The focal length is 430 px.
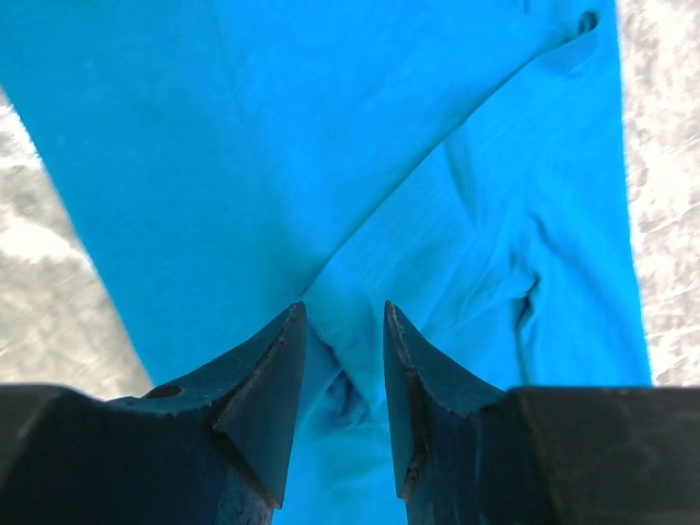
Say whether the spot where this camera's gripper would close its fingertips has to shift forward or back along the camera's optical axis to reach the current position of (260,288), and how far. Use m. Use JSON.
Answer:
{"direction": "forward", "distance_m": 0.025}

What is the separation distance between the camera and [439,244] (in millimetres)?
190

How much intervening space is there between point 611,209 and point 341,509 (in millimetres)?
205

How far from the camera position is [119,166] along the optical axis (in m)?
0.15

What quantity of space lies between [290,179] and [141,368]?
0.317 feet

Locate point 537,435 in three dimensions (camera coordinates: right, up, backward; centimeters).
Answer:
(1.3, -1.3, -3.2)

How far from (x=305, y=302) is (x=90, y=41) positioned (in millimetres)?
115

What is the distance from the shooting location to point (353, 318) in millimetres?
183

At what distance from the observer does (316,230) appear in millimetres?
173

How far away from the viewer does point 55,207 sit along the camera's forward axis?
0.15 m

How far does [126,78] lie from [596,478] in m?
0.16

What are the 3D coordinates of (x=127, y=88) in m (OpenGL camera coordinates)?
(-0.076, 0.057, -0.141)

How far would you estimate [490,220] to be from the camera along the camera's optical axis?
196mm

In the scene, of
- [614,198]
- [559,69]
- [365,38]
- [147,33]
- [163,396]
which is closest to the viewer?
[163,396]

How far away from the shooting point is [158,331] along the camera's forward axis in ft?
0.55

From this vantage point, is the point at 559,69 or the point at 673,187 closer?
the point at 559,69

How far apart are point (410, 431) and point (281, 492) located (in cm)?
5.6

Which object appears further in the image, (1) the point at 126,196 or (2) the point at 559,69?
(2) the point at 559,69

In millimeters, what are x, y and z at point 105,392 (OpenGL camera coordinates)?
(-101, -53, -171)

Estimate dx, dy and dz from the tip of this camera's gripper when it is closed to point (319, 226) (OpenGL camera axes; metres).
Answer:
(-0.010, 0.032, -0.024)

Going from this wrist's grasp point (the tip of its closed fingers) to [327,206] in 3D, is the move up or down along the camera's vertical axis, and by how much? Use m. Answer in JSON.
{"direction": "up", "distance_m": 0.040}

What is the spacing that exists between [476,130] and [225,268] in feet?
0.38

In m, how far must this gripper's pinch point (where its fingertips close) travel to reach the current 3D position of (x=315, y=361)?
0.05

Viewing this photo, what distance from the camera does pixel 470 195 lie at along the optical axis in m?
0.19

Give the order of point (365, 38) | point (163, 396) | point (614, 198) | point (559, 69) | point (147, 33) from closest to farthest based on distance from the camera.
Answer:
1. point (163, 396)
2. point (147, 33)
3. point (365, 38)
4. point (559, 69)
5. point (614, 198)

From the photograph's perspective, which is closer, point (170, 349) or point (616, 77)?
point (170, 349)

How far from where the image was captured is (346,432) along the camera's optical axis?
0.678ft
